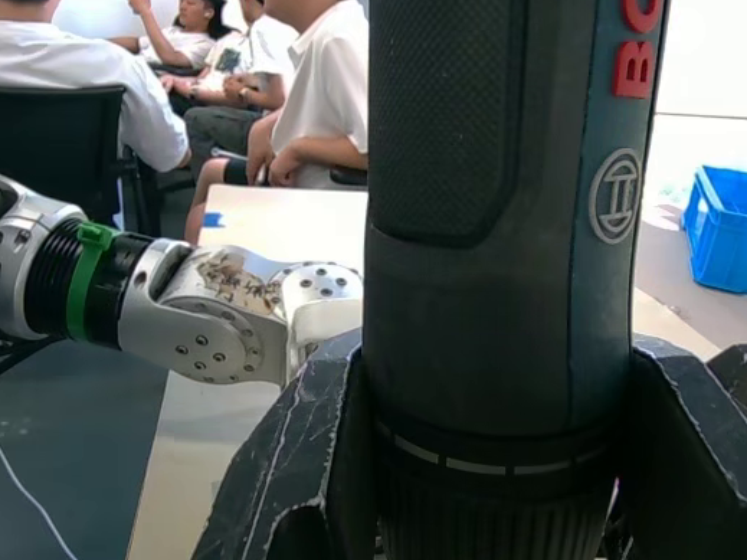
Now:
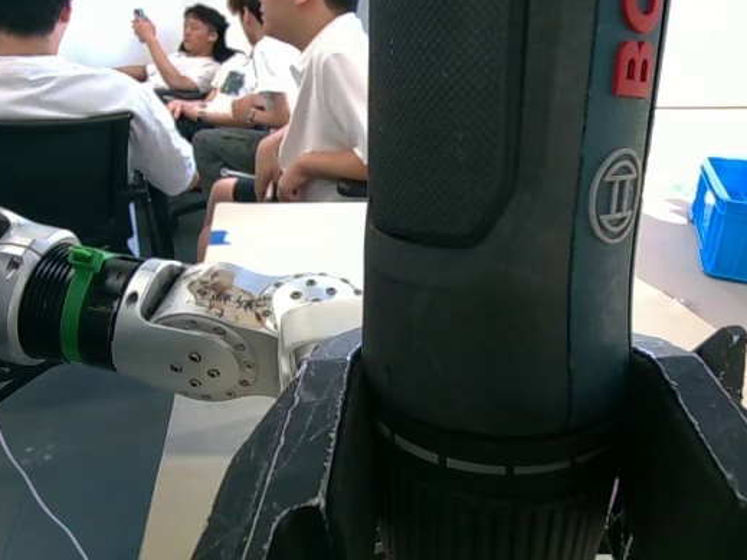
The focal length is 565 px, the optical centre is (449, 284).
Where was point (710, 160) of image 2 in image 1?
[704, 168]
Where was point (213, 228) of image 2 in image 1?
[207, 210]
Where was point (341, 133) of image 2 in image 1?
[337, 119]
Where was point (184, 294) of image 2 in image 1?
[194, 276]
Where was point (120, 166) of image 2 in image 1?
[110, 139]
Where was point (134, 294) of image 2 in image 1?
[143, 274]
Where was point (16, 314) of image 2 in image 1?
[23, 288]
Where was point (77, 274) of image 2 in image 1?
[85, 251]
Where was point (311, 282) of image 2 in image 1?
[321, 272]
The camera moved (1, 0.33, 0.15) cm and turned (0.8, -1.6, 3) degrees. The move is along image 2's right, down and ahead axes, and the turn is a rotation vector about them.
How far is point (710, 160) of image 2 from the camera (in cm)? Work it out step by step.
Same point in image 1: (704, 168)
Lens distortion: small
Without the rotation = (704, 168) rotated by (-0.8, 1.6, -3) degrees = (716, 161)
Shift in x = 716 - 710 = 6 px, too small to triangulate
Estimated depth ≈ 76.3 cm
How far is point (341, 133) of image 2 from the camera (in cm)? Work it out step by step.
Same point in image 1: (337, 119)
Lens distortion: small
Without the rotation = (337, 119) rotated by (-0.8, 1.6, -3) degrees = (346, 134)
Shift in x = 346 - 341 = 5 px, too small to triangulate
Estimated depth ≈ 119.6 cm
